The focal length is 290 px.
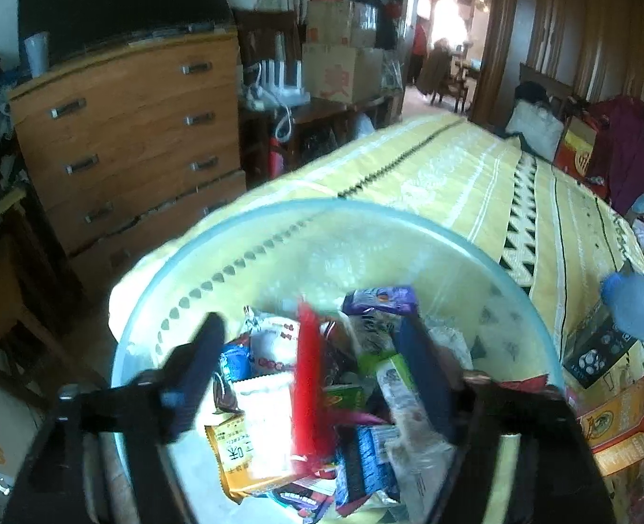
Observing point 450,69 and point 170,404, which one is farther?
point 450,69

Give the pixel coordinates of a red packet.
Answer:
(308, 373)

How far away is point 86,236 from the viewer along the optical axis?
0.673 meters

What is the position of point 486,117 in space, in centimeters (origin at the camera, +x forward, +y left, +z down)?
(158.6, -115.3, -97.7)

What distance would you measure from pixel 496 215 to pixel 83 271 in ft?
3.858

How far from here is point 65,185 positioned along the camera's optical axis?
542mm

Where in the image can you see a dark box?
[596, 349]

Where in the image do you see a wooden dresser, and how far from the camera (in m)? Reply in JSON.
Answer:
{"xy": [133, 136], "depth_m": 0.653}

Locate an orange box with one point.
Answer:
(620, 425)

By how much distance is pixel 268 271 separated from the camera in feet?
1.084

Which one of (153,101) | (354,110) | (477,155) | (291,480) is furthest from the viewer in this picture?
(354,110)

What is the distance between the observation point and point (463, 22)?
300.4 centimetres

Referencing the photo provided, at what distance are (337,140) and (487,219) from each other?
1.069 m

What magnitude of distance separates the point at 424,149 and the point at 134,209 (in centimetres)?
89.9

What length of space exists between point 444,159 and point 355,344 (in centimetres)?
64.3

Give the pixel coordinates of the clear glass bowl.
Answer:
(161, 288)

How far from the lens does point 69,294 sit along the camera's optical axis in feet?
2.628

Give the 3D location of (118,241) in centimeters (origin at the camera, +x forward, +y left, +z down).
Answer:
(78.0, 66.6, -5.9)

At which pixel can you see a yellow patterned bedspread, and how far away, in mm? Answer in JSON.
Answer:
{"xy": [454, 169], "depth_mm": 658}

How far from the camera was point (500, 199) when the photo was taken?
1.964ft

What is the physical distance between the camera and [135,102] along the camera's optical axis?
599 millimetres

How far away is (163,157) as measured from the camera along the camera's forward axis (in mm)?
782

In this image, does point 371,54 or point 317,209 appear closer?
point 317,209
